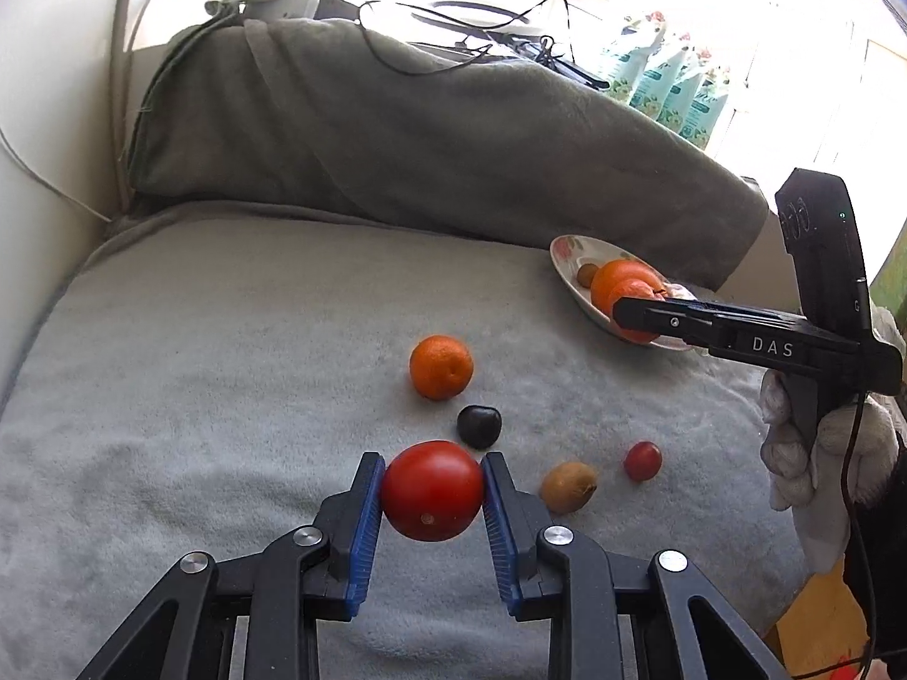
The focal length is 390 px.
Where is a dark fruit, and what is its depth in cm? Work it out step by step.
Pixel: (480, 426)
Edges: (456, 425), (501, 430)
Apparent size = √((501 − 456)² + (430 − 425)²) = 45 px
True size ≈ 2.5 cm
Depth = focal length × true size ÷ apparent size = 390 × 2.5 ÷ 45 = 21.7 cm
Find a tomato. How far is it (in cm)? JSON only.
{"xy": [433, 490], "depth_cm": 9.8}
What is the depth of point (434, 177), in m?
0.328
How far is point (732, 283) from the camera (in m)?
0.513
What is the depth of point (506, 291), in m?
0.326
